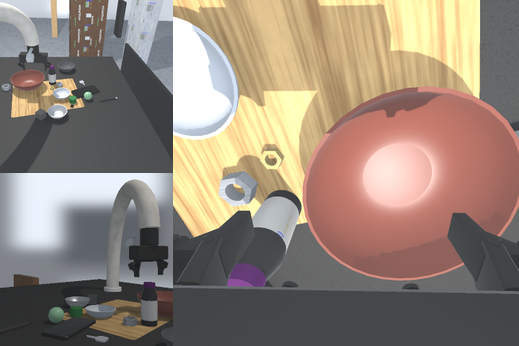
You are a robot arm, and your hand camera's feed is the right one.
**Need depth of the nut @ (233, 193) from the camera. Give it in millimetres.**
Close to 236 mm.

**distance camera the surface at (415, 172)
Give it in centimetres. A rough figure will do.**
The camera is 23 cm from the surface at (415, 172).

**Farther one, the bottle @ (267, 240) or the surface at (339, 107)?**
The surface at (339, 107) is further.

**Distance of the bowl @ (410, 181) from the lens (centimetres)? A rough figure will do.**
About 23 cm.

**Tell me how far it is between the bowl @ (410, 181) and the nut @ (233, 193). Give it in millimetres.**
My estimate is 195 mm.

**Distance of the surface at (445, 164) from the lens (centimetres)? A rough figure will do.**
It's about 22 cm away.

